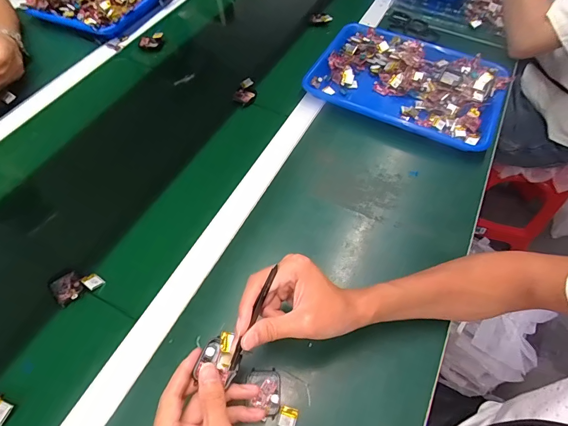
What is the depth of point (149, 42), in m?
0.735
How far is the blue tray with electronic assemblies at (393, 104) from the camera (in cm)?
66.7
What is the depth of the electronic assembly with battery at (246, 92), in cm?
65.6
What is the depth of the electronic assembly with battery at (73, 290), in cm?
45.7
